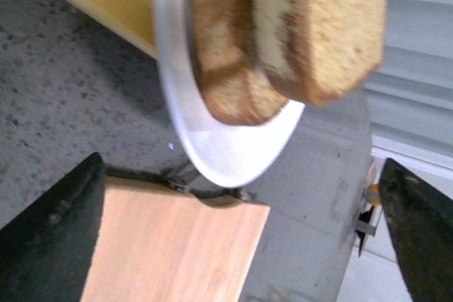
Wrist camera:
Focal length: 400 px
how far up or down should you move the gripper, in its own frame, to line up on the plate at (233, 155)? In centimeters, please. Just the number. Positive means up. -5.6
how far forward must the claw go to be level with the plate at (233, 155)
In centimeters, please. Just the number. 8.1
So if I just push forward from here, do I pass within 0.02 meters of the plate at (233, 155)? nope
